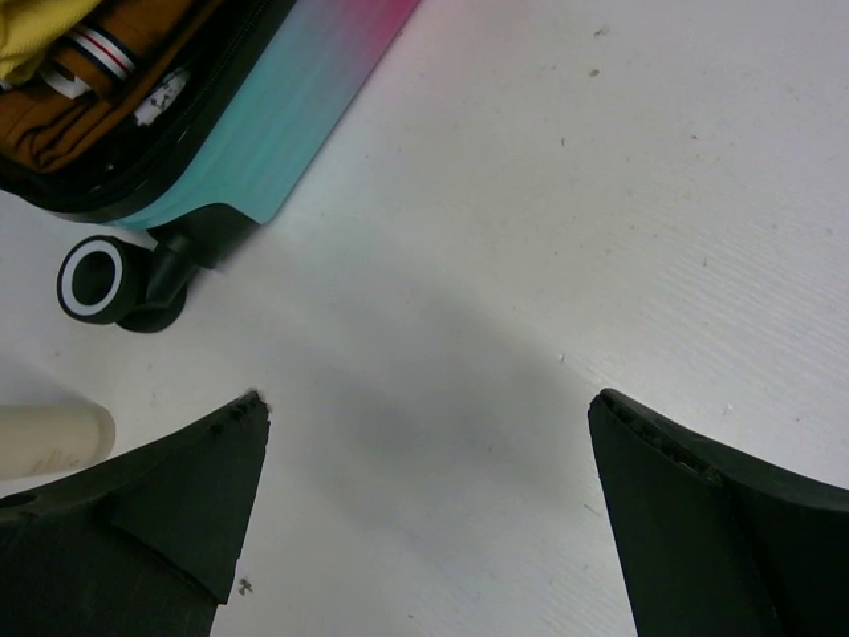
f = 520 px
Which lateral direction should the yellow cloth at column 31, row 23 be displaced in so that it is horizontally centred in the frame, the camera remaining stationary?
right
On which side of the gripper's jaws does the black wheel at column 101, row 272 appear in the photo, left or right?
left
